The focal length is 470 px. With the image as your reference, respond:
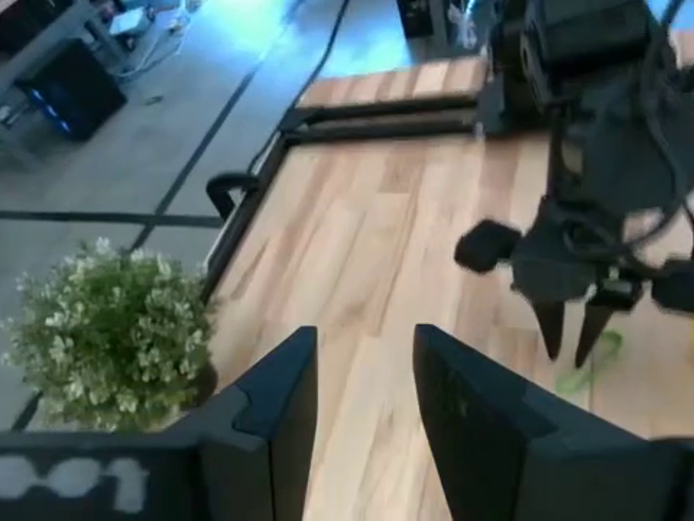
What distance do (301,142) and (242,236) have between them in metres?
0.201

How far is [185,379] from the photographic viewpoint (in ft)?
1.314

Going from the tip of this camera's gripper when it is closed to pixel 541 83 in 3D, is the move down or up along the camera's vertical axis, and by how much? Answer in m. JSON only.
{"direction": "up", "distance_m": 0.141}

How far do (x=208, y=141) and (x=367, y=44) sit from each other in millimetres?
1098

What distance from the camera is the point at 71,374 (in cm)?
36.1

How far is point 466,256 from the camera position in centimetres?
41.7

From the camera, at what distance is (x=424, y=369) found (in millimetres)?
98

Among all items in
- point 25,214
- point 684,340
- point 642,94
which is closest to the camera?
point 642,94

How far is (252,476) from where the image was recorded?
1.84 inches

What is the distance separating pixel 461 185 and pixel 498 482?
0.566m

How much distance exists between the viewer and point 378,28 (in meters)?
2.856

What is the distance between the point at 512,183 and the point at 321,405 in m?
0.350

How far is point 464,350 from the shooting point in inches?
3.64

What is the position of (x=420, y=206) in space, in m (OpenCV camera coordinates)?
(0.093, -0.069, 0.606)

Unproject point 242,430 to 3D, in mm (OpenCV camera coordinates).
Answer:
(-14, 22, 60)

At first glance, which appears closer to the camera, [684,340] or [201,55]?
[684,340]

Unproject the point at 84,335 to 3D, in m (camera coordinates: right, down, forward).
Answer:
(-0.213, 0.060, 0.369)

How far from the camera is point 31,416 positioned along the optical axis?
69.08 inches

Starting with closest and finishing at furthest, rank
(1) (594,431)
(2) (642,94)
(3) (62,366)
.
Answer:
(1) (594,431) → (2) (642,94) → (3) (62,366)

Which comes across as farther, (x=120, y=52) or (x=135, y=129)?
(x=120, y=52)

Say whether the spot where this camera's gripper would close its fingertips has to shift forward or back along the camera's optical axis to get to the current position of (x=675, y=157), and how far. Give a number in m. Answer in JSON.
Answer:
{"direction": "forward", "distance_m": 0.149}

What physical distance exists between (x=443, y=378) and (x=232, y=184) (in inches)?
26.09

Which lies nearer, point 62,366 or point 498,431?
point 498,431

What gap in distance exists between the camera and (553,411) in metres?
0.067

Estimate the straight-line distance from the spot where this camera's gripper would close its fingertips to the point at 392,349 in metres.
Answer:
0.391

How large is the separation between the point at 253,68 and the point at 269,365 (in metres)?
3.259

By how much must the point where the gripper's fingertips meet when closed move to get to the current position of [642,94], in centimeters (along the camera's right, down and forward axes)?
(15.4, -11.0, 14.9)
